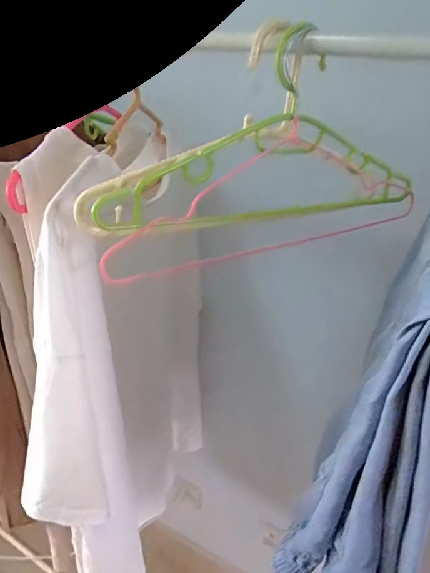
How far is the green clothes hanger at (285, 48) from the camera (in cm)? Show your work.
Opposite edges: (91, 219), (410, 179)
Real size ≈ 32.0 cm
Apparent size = √((410 - 91)² + (219 - 179)²) = 321 px
Focal length ≈ 430 px
Distance from the camera = focal length · real size / apparent size = 430 · 32.0 / 321 = 42.9 cm
